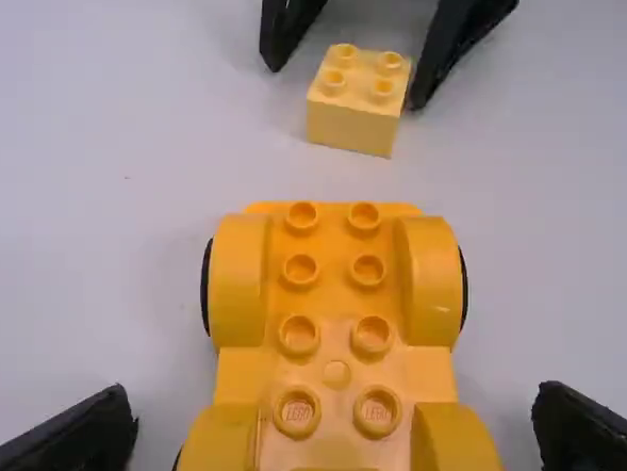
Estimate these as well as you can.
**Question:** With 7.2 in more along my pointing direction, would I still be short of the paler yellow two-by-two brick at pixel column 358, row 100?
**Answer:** no

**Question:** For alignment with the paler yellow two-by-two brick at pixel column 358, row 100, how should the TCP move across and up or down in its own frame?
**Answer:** right: 0.3 in and up: 2.3 in

